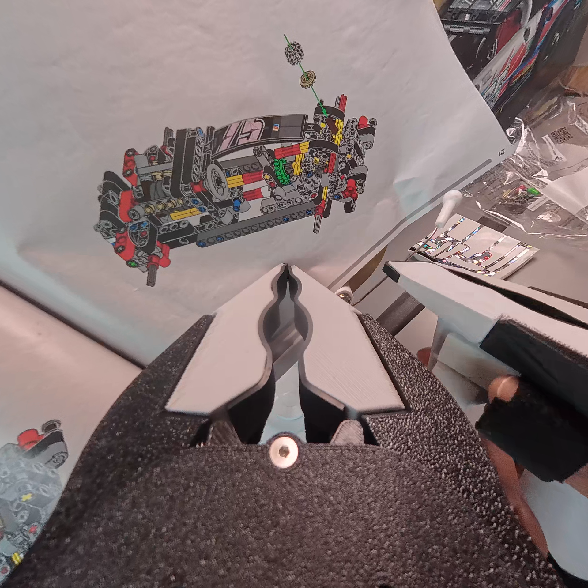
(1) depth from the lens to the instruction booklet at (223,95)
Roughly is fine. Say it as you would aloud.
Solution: Twelve centimetres
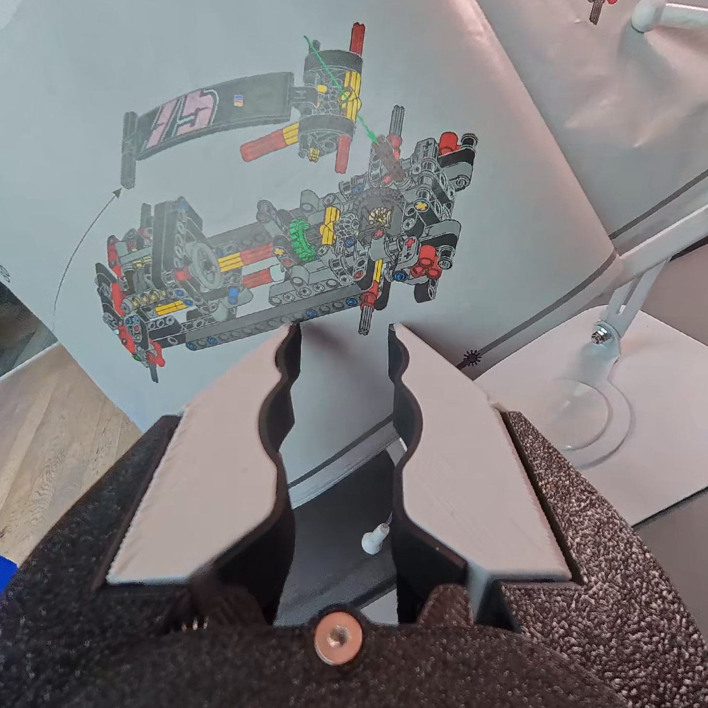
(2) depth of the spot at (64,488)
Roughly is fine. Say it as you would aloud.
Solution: One hundred eighty-three centimetres
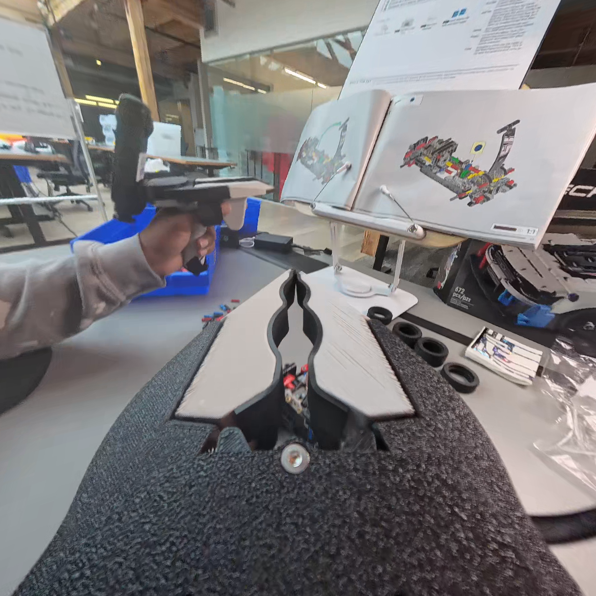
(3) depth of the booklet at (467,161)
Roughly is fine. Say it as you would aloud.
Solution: Thirty-five centimetres
